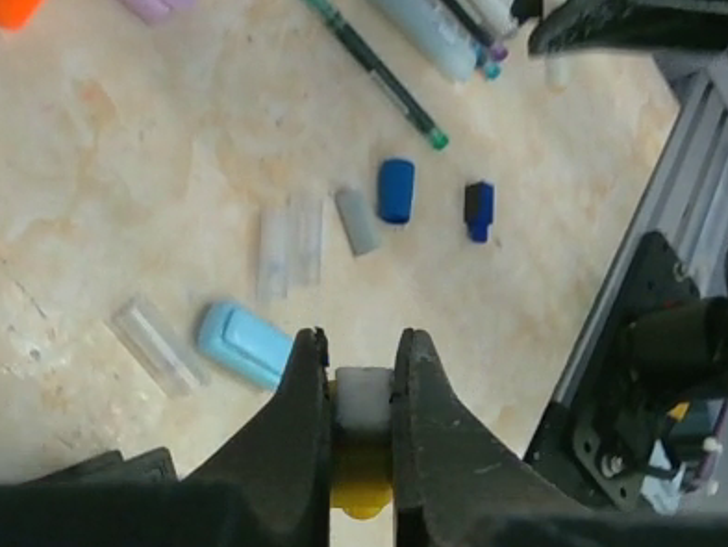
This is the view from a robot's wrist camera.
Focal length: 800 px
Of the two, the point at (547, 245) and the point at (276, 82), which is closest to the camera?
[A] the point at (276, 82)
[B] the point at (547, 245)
A
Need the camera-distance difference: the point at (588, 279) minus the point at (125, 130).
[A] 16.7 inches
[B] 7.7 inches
B
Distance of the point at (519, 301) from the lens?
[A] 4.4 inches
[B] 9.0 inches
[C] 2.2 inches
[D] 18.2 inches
D
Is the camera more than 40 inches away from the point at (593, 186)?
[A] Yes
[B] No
B
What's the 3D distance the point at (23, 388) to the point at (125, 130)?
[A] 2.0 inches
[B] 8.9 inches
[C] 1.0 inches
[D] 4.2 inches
D
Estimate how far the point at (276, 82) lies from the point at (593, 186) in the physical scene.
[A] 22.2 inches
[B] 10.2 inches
B
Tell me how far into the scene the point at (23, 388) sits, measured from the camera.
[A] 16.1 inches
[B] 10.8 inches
B
